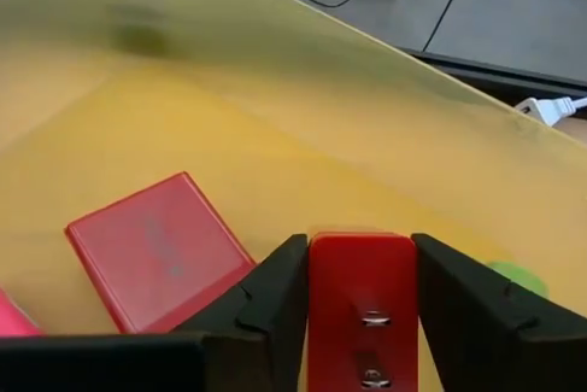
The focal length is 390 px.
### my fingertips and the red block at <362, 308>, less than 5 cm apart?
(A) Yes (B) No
A

